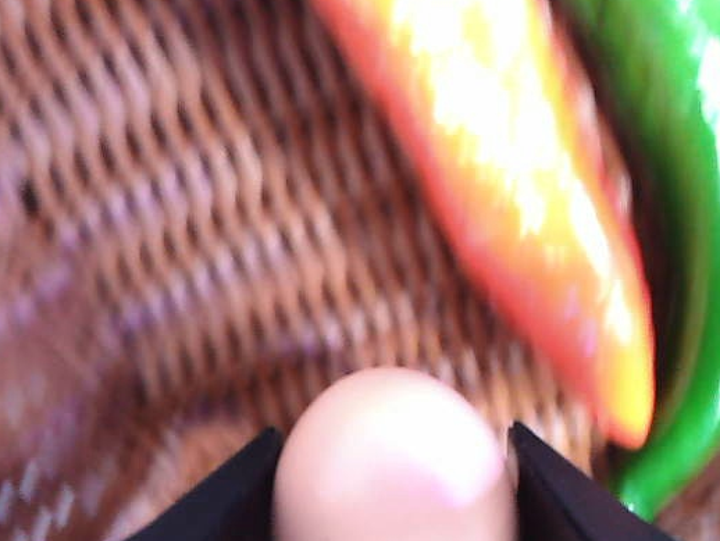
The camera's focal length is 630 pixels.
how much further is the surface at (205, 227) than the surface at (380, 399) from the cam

~1.2 in

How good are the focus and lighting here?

The picture is blurry and brightly lit, with strong washed-out highlights on the shiny surfaces.

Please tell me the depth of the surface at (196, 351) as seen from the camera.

~5.3 in

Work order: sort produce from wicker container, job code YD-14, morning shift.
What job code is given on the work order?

The job code is YD-14.

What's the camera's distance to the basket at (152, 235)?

~5.1 in

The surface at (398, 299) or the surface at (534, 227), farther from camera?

The surface at (398, 299)

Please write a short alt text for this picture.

Close-up of a red-orange and a green pepper-like item on brown wicker, with a pale rounded object at the bottom edge.

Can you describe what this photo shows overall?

A brown woven surface that looks like wicker fills most of the view. On the right are a shiny red-orange item and a curved green one, both shaped like peppers. At the bottom, a smooth, pale pink rounded object sits between two dark parts that look like gripper jaws.

